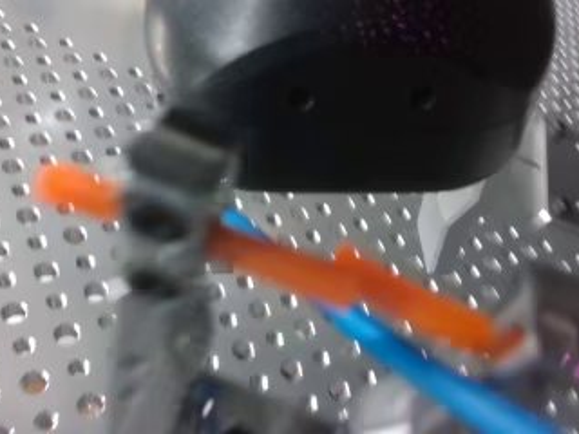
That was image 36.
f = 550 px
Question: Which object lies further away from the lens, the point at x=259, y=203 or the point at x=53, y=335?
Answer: point at x=259, y=203

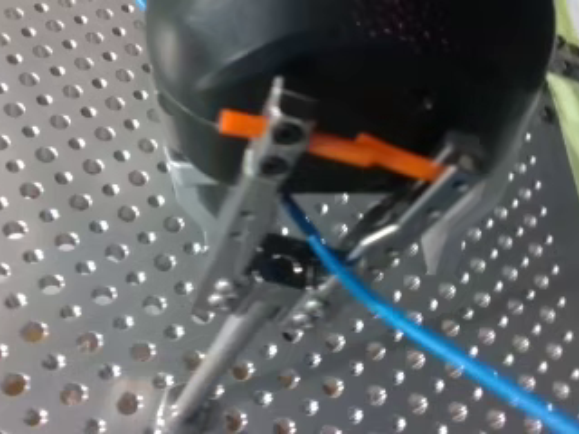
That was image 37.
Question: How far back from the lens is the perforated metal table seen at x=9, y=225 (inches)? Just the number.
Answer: 8.8

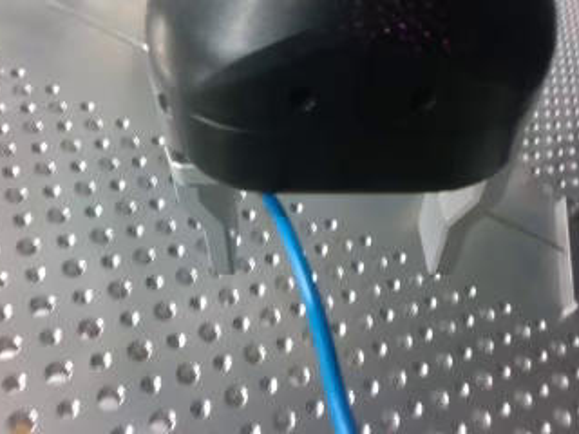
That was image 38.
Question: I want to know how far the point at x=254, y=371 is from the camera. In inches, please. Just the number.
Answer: 8.4

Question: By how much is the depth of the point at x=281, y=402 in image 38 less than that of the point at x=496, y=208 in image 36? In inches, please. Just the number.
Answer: 3.8

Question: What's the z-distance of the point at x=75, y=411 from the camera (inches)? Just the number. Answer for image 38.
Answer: 7.2

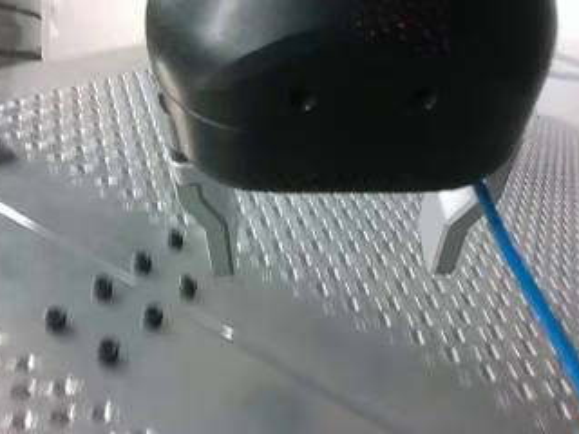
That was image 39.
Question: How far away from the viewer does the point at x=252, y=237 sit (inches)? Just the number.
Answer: 13.8

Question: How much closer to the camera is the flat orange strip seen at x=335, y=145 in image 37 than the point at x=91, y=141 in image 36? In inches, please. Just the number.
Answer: 6.7

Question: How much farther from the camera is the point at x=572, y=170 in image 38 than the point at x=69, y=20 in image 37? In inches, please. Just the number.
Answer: 4.4

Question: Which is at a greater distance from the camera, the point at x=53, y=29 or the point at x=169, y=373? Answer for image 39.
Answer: point at x=53, y=29

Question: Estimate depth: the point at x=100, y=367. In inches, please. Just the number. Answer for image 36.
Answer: 7.5

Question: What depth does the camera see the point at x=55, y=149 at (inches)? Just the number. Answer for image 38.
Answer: 10.3

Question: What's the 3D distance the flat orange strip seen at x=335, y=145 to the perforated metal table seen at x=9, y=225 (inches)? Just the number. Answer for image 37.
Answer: 7.3

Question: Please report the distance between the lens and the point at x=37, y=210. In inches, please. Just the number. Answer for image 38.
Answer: 9.2

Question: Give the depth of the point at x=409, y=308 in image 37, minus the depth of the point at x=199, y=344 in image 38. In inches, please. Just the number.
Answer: 1.9

